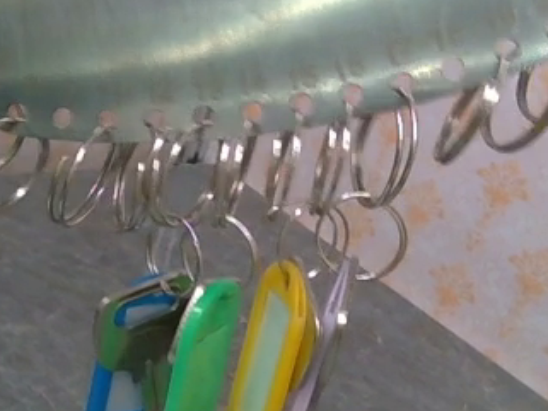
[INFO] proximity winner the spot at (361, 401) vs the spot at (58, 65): spot at (58, 65)
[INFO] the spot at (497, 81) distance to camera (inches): 5
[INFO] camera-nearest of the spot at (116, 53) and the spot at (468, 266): spot at (116, 53)
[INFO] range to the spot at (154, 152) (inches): 5
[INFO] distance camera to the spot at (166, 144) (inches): 5
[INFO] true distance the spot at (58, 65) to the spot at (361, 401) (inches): 18
